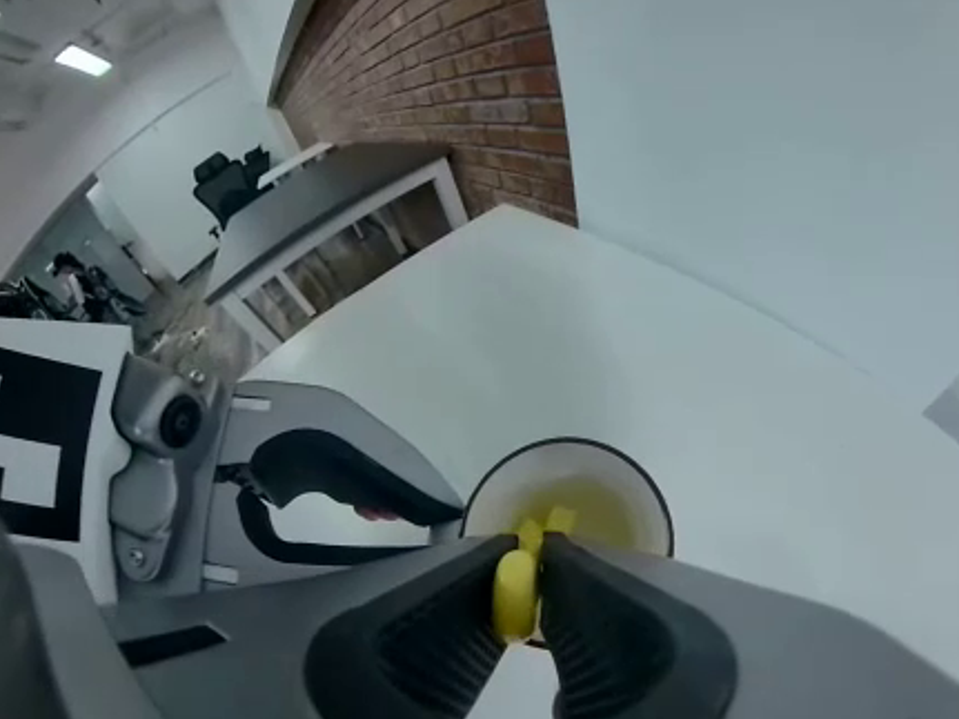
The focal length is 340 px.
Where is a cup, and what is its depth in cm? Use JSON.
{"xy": [601, 481], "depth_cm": 13.1}
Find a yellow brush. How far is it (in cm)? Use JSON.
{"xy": [521, 591], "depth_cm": 9.4}
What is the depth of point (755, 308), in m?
0.271
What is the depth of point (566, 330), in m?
0.302
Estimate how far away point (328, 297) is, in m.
1.879
